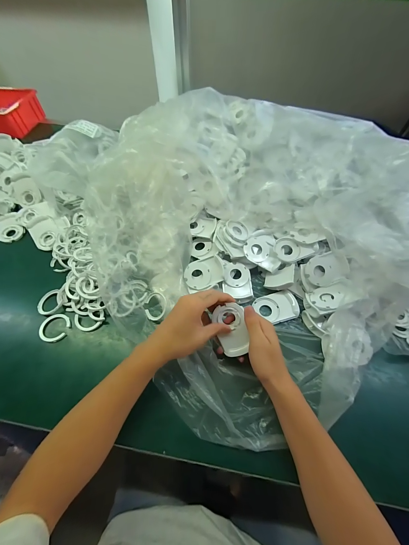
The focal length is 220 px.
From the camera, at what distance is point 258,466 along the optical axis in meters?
0.301

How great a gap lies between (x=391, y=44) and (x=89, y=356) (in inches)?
86.06

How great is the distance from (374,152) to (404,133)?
1.546 meters

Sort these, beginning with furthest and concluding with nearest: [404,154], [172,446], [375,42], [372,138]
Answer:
[375,42], [372,138], [404,154], [172,446]

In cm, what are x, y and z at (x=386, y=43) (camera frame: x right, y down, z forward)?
(108.4, -136.6, 133.7)

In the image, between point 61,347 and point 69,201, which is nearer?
point 61,347

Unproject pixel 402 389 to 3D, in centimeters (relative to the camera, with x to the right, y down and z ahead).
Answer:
(32.4, 19.1, 36.7)

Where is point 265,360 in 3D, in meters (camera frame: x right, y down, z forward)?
(0.083, 0.120, 0.306)

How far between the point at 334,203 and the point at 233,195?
0.694 feet

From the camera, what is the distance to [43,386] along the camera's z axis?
14.25 inches

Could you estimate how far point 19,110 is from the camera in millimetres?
803

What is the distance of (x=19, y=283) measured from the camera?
1.524 ft

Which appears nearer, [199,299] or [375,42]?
[199,299]

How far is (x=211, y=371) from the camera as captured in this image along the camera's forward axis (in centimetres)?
35.3

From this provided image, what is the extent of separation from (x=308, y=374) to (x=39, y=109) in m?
1.263

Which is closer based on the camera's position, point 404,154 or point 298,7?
point 404,154

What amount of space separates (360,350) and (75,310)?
19.79 inches

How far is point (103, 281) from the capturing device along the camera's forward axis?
0.425 meters

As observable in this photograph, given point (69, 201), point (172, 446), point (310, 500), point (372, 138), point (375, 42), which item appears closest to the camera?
point (310, 500)

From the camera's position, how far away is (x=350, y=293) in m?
0.391

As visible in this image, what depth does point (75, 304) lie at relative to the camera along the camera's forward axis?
0.426 meters

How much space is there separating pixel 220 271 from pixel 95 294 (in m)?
0.241

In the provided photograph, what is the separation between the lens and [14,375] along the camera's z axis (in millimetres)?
368
